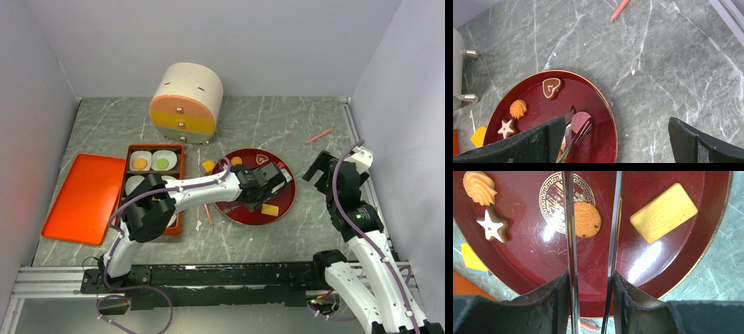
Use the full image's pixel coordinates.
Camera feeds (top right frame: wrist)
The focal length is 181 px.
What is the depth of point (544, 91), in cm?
38.6
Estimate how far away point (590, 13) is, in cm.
41.6
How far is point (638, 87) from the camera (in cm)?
34.9
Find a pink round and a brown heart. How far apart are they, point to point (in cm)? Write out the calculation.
Pink round: pixel (580, 121), depth ~ 35.4 cm
Brown heart: pixel (552, 88), depth ~ 38.3 cm
Gap across the image ~ 9.5 cm
Depth gap = 38.3 - 35.4 = 2.9 cm
Distance = sqrt(gap across the image**2 + depth gap**2) = sqrt(9.5**2 + 2.9**2) = 9.9 cm
